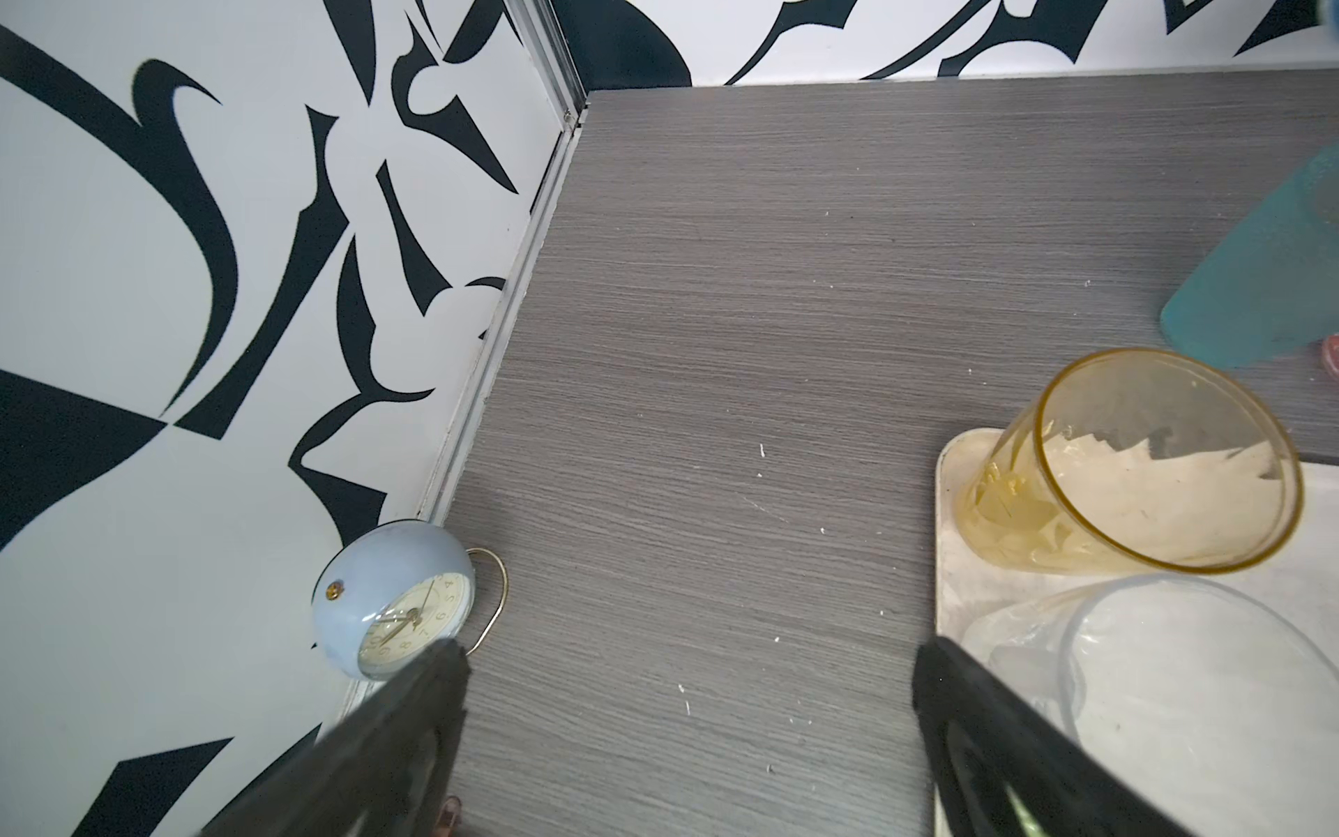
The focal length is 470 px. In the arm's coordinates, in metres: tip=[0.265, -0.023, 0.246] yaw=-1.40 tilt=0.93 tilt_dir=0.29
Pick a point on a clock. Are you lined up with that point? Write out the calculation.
Clock: at (392, 597)
Spot straight below the gripper: (742, 652)
Error right in the picture ≈ -0.192 m
Error up in the picture ≈ 0.028 m
Picture right, in the arm's axes = (cos(yaw), sin(yaw)) = (cos(-1.40), sin(-1.40)) = (0.170, -0.985)
Picture up, in the arm's axes = (-sin(yaw), cos(yaw)) = (0.985, 0.170)
Move = error right · picture right + error up · picture up = -0.192 · (0.170, -0.985) + 0.028 · (0.985, 0.170) = (-0.005, 0.194) m
New position = tip + move = (0.265, -0.023) + (-0.005, 0.194) = (0.260, 0.171) m
Length of the move = √((-0.005)² + 0.194²) = 0.194 m
Lined up (within 0.02 m)? 0.194 ≥ 0.02, so no
